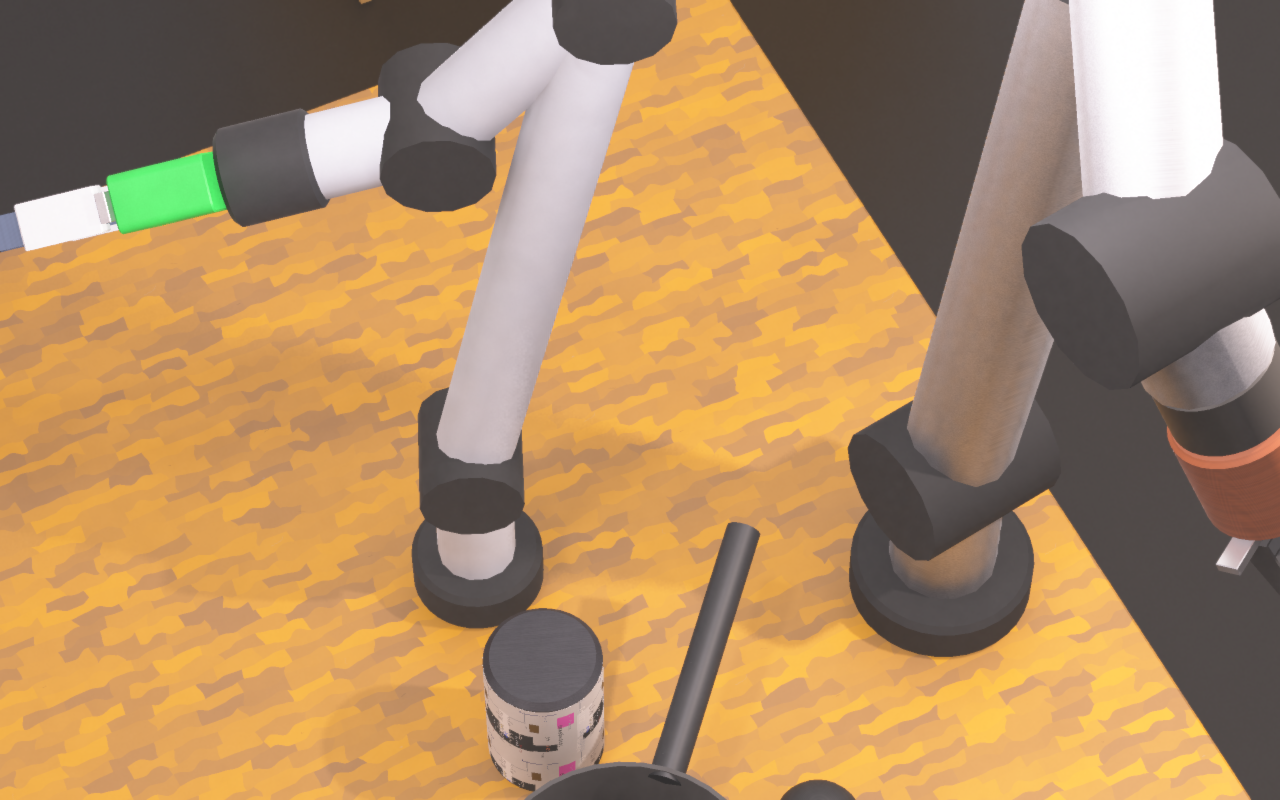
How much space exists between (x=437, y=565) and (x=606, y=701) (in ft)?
0.46

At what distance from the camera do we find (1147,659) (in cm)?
243.5

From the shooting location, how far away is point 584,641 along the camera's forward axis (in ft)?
7.59

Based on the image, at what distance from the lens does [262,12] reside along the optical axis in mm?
3786

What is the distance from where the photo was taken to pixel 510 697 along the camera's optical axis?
229.4 centimetres

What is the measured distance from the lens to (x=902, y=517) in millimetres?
2334

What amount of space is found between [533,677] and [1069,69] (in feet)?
1.93

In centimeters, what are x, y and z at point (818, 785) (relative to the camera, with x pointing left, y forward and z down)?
(-11.0, 232.3, 23.8)

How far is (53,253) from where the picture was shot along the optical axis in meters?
2.62

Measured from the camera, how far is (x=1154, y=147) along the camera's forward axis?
5.866ft

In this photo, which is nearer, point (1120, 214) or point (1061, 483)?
point (1120, 214)

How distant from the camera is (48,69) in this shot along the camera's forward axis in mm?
3744

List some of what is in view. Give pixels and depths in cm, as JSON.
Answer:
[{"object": "can", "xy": [543, 696], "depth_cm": 229.3}]

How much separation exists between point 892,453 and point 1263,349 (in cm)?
48.8

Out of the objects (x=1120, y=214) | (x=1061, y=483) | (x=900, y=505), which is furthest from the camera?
(x=1061, y=483)

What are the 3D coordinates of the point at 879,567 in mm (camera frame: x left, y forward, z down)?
(-155, 2434, 108)

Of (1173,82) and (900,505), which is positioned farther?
(900,505)

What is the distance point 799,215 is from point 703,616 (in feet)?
1.37
